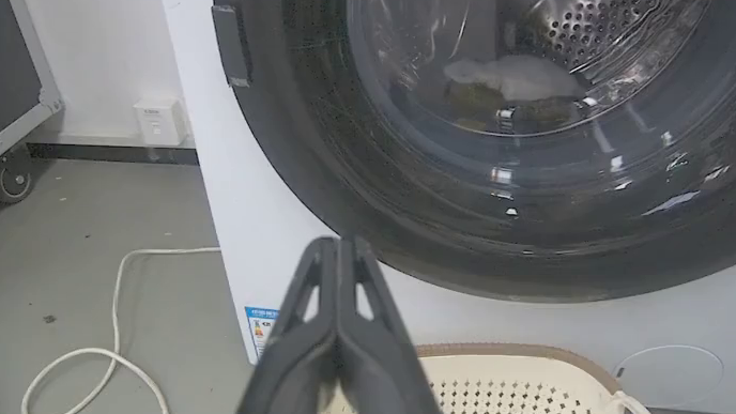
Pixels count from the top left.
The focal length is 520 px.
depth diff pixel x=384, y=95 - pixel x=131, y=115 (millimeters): -734
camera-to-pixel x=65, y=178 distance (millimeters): 1204
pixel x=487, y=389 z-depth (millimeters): 583
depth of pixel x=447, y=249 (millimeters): 483
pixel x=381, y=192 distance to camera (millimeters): 473
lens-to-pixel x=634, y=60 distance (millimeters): 449
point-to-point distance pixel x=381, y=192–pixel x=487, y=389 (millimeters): 278
